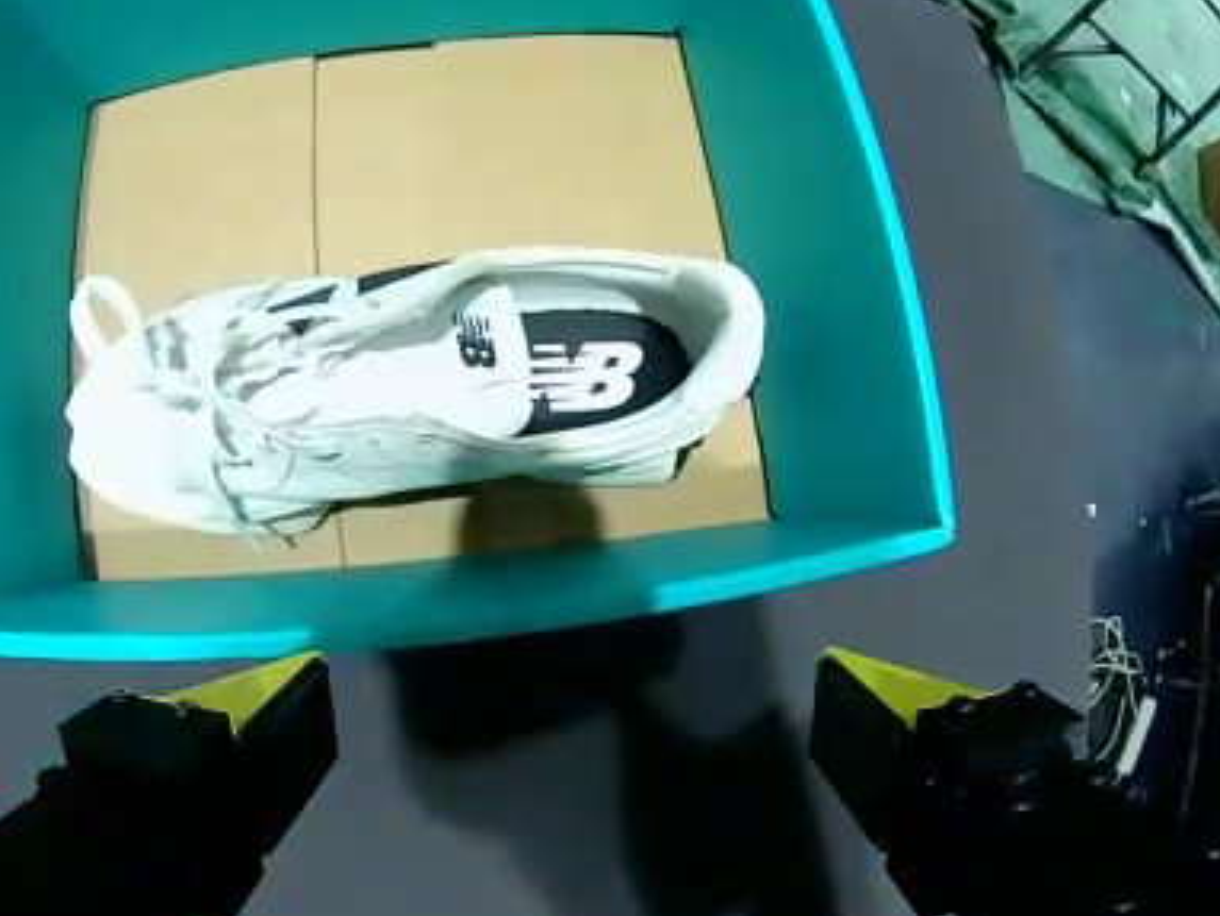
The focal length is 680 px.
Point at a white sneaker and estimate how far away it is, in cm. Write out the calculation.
Position in the image: (257, 406)
Opposite edges: (408, 269), (424, 489)
Apparent size = √((424 - 408)² + (489 - 269)²) = 221 px
Physical size ≈ 7.5 cm
Distance from the camera = focal length · physical size / apparent size = 680 · 7.5 / 221 = 23.1 cm
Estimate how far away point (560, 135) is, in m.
0.337
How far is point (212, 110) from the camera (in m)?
0.307
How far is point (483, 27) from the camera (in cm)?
32.5
